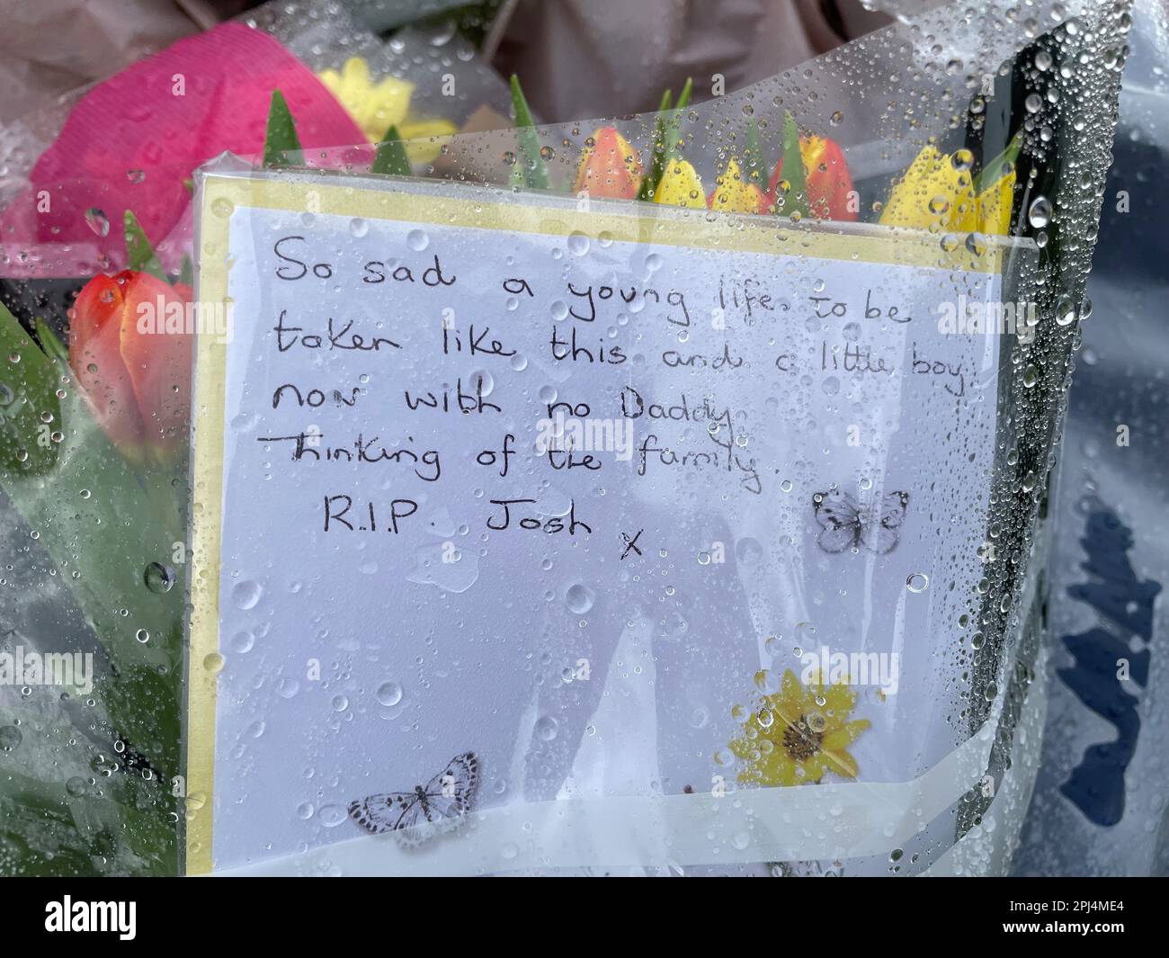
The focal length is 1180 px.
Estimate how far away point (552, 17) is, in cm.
28.2
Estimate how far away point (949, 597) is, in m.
0.28
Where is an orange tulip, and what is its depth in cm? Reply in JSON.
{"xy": [135, 359], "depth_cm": 24.8}
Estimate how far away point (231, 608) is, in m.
0.24
